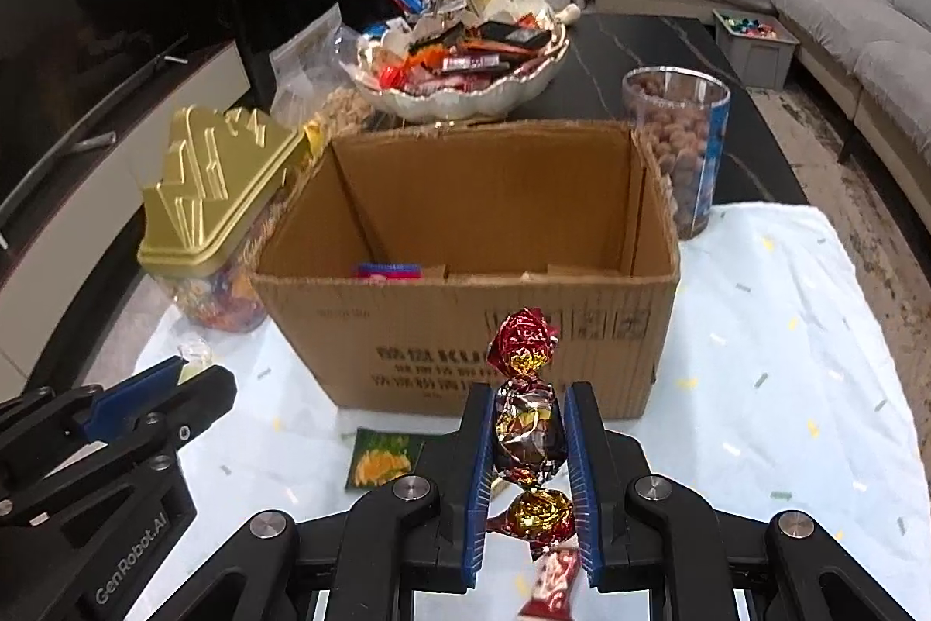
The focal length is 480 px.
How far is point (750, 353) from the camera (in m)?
0.35
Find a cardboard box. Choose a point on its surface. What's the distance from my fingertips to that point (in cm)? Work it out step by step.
Where the fingertips would meet: at (534, 399), depth ≈ 12.9 cm
Cardboard box: at (554, 219), depth ≈ 37.4 cm
Forward = object depth - fingertip depth = 37.4 - 12.9 = 24.5 cm
Right of the fingertips ≈ 1.8 cm
Down from the fingertips ≈ -7.5 cm
Total distance = √(forward² + right² + down²) = √(24.5² + 1.8² + (-7.5)²) = 25.7 cm
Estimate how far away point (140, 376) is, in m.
0.13
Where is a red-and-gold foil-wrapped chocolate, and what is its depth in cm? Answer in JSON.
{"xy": [529, 439], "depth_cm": 10.4}
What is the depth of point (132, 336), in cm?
93.4
